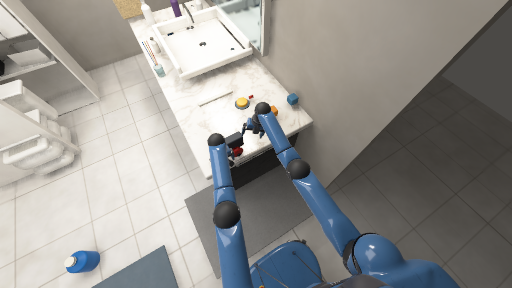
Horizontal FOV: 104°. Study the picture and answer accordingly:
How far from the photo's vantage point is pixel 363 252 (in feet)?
1.809

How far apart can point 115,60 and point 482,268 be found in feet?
14.847

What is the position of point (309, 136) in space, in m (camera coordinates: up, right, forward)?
(0.056, 0.398, 1.498)

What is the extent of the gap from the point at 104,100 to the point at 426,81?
3.070 meters

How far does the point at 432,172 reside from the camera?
2.001 meters

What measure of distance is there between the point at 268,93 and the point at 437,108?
89.16 inches

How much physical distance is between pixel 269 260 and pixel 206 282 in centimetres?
57.3

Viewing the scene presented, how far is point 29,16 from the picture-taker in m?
1.811

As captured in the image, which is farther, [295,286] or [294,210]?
[294,210]

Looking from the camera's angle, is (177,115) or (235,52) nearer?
(177,115)

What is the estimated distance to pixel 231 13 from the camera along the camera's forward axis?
157.2 cm

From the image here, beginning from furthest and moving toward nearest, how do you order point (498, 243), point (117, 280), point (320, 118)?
point (498, 243) → point (117, 280) → point (320, 118)

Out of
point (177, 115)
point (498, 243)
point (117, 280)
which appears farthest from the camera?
point (498, 243)

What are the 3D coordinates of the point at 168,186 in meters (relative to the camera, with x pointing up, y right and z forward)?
(-0.412, -0.848, 1.950)

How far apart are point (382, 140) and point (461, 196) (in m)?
0.820

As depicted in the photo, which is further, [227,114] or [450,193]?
[450,193]

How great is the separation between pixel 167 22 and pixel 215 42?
0.417 meters

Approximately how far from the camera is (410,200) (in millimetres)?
1867

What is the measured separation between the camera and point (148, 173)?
6.618ft

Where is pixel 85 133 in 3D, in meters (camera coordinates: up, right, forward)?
(0.118, -1.913, 2.258)

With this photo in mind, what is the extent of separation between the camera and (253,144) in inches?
49.86

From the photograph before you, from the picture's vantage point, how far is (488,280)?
61.50 inches

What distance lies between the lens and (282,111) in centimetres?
139.3
